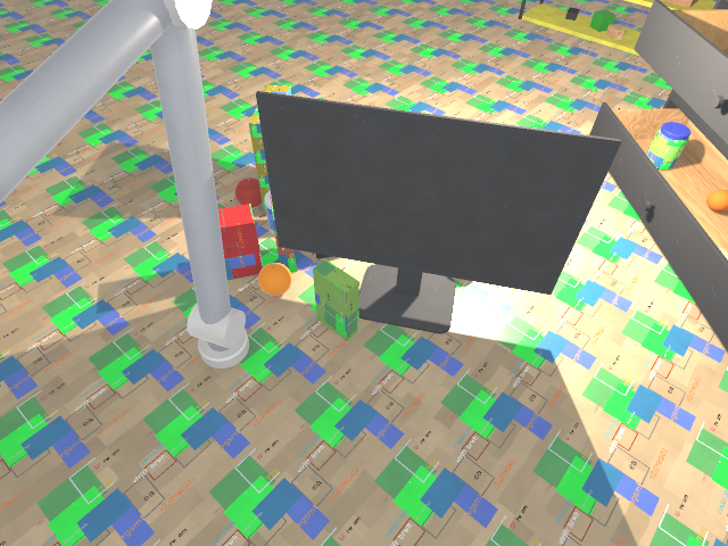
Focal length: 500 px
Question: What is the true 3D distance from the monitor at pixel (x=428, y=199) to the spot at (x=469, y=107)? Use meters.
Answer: roughly 0.972 metres

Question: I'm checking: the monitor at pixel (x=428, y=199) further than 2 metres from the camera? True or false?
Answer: false

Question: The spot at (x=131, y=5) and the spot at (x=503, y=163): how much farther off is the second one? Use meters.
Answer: roughly 0.278 metres

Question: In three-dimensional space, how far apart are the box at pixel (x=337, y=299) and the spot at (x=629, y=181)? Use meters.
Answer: roughly 0.945 metres

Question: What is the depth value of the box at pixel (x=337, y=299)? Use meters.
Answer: roughly 1.008 metres

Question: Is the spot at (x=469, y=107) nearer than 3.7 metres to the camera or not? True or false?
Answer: true

